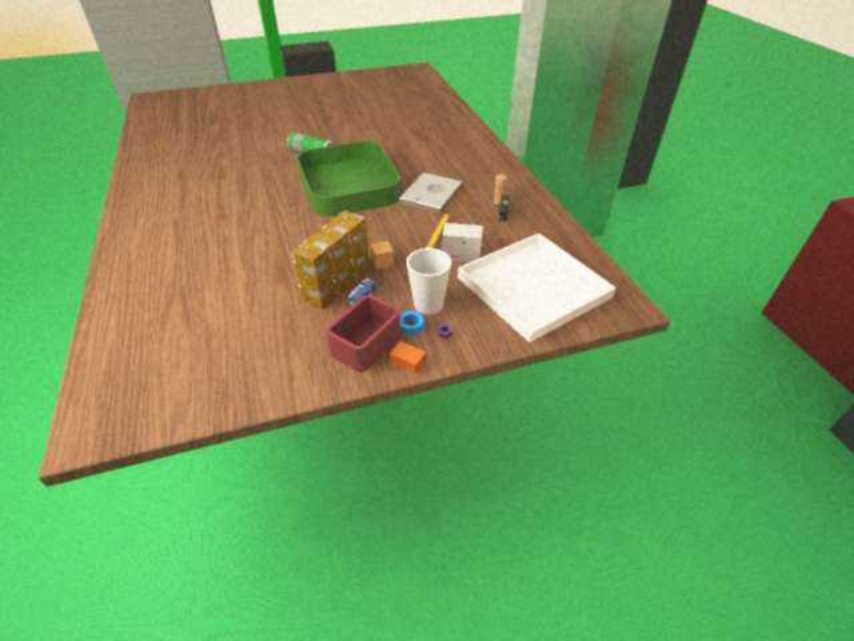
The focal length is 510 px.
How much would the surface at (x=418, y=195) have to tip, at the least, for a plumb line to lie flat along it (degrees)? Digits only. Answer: 88
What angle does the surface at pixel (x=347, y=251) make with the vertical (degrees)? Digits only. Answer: 0
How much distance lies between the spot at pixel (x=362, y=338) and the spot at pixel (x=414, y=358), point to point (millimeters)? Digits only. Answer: 126
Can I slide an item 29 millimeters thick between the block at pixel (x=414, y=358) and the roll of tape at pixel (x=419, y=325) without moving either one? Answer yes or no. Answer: Yes
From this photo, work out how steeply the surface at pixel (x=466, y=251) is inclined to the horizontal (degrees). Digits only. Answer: 90
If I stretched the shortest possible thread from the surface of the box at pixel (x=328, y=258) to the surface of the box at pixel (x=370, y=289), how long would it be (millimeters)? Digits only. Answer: 31
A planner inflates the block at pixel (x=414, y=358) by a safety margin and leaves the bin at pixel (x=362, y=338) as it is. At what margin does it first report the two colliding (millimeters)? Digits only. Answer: 21
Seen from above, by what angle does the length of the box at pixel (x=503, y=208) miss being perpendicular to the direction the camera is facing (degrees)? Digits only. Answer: 79
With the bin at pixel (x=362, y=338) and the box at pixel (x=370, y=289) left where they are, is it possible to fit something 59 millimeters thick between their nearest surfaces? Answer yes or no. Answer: No
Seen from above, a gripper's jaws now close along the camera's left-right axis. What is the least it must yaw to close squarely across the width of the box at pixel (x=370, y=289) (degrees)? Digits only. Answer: 29
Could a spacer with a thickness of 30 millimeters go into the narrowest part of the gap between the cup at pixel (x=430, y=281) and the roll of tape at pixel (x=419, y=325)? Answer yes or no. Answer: No
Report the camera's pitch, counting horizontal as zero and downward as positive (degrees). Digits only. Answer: 44
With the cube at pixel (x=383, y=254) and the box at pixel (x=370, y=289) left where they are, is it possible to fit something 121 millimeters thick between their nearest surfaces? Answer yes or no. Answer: No
